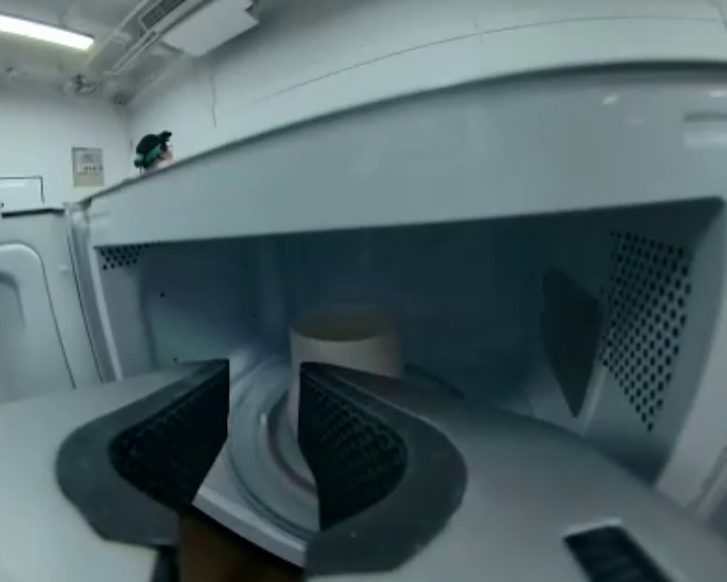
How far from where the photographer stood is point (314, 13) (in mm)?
1774

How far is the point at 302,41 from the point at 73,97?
129.49 inches

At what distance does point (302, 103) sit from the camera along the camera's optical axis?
2.091m

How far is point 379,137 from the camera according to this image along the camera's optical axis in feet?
0.228

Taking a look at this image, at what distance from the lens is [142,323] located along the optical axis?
17.5 centimetres

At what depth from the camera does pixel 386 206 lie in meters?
0.076

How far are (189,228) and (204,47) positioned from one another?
127.00 inches

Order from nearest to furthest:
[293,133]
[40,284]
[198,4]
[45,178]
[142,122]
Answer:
[293,133] → [40,284] → [198,4] → [45,178] → [142,122]

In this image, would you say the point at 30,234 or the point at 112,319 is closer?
the point at 30,234

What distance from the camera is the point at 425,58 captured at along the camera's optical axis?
5.753 ft

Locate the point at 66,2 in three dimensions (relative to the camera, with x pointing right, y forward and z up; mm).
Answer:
(-2530, 735, 2648)

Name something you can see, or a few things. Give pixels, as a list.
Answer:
- pale cup (345,336)
- turntable (261,463)

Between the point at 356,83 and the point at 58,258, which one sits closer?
the point at 58,258

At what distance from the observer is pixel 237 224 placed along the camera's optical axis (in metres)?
0.088

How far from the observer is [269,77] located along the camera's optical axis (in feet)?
6.807

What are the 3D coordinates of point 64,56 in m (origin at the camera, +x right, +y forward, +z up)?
(-3.227, 1.266, 2.624)

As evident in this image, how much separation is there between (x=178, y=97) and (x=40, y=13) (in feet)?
6.238

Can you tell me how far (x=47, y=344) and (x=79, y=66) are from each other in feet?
14.152
